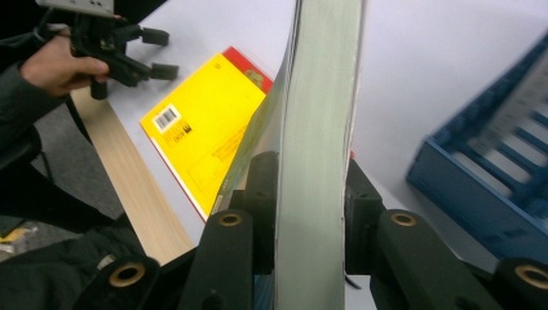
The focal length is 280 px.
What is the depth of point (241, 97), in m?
0.35
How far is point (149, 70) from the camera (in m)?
0.39
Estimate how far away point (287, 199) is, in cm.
7.2
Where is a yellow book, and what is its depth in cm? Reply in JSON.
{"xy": [194, 124], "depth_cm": 35.2}
